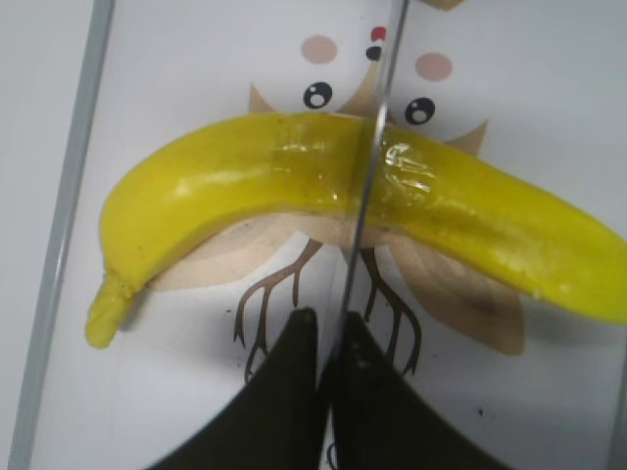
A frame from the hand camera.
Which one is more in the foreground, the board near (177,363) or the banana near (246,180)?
The banana

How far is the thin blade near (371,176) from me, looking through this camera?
13.3 cm

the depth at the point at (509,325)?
16.7 cm

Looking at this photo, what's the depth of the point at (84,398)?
17.1 cm

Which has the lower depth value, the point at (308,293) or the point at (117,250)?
The point at (117,250)

